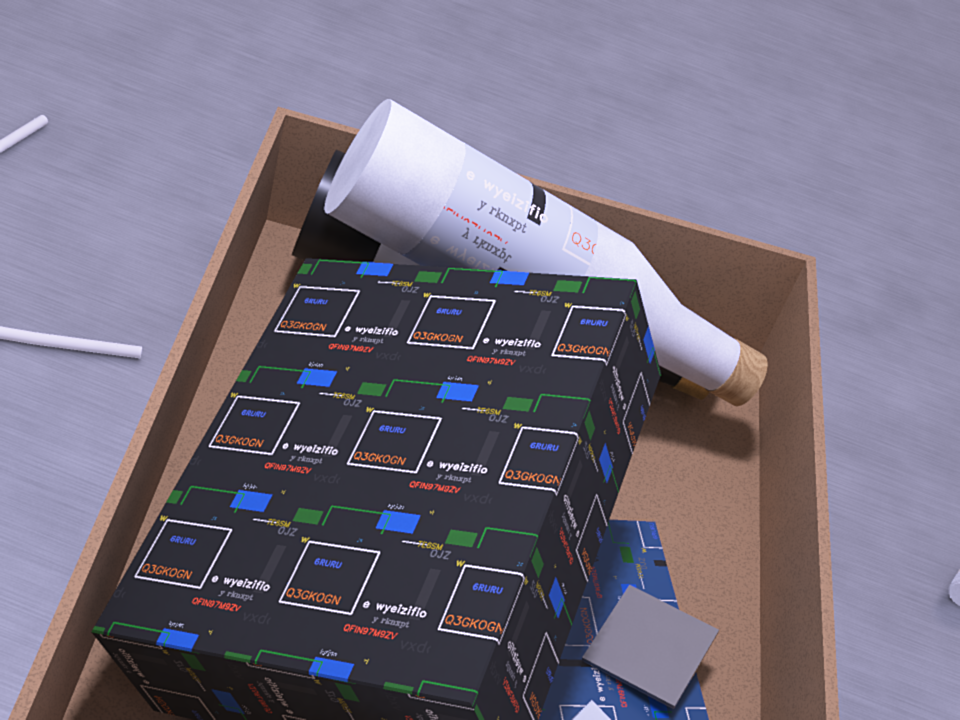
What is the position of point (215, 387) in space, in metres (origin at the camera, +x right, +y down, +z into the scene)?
(-0.130, 0.014, 0.745)

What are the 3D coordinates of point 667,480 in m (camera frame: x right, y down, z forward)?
(0.096, 0.062, 0.773)

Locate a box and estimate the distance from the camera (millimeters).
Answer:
(392, 500), 573 millimeters

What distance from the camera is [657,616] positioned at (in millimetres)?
679

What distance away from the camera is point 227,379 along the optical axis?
751 millimetres

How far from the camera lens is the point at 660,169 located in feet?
3.221

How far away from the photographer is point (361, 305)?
2.143 ft

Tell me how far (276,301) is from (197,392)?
0.082m

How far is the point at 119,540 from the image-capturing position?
618 mm

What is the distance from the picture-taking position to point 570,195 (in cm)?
80.8

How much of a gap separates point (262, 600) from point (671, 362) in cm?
27.3

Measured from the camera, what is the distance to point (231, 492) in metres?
0.597

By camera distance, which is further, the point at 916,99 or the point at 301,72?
the point at 916,99

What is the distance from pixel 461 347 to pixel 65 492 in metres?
0.200

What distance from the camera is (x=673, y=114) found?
1034mm

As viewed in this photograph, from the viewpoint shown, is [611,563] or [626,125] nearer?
[611,563]

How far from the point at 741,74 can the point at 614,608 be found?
53.9cm

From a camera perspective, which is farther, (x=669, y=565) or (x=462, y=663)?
(x=669, y=565)
